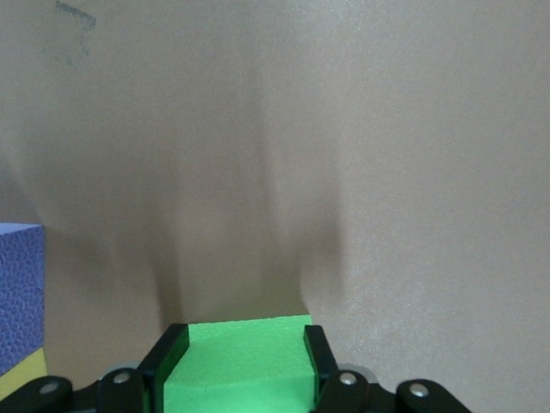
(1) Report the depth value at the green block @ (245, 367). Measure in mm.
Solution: 134 mm
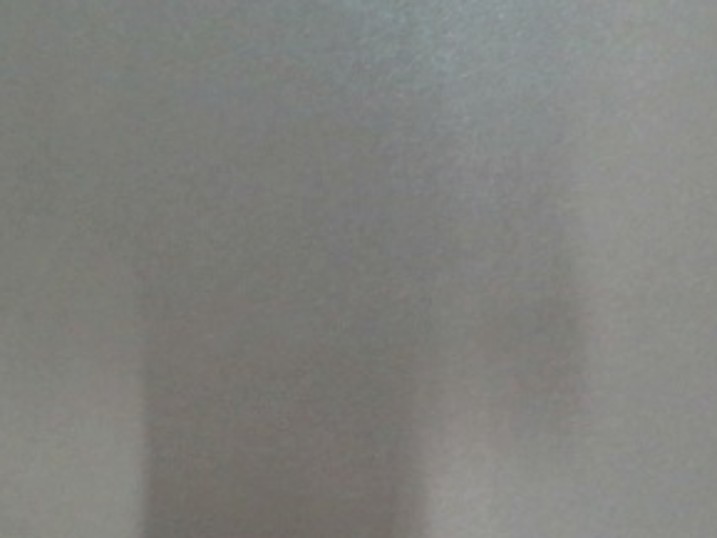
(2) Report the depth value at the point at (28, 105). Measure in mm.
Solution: 239 mm
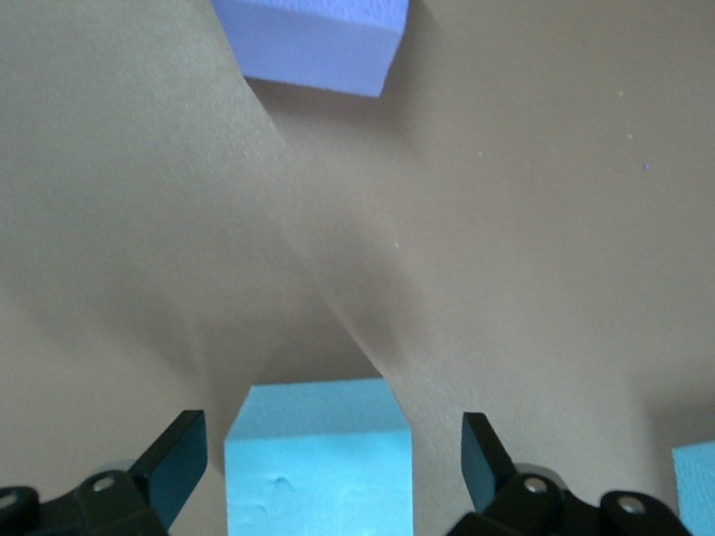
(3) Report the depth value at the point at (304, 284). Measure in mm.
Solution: 193 mm
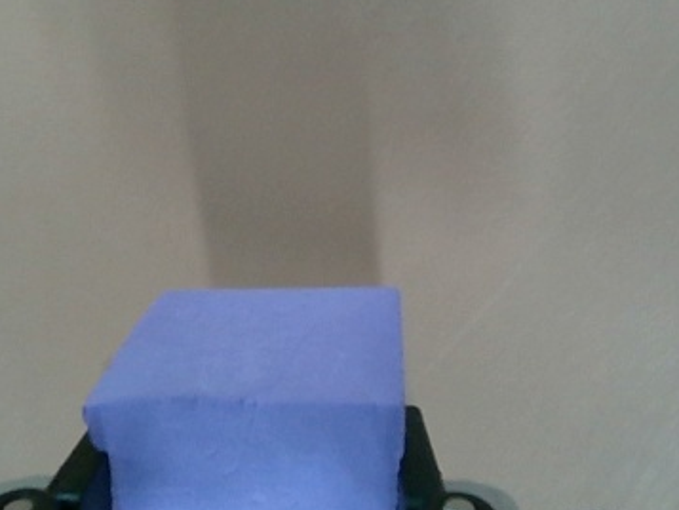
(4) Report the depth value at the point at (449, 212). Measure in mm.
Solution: 255 mm
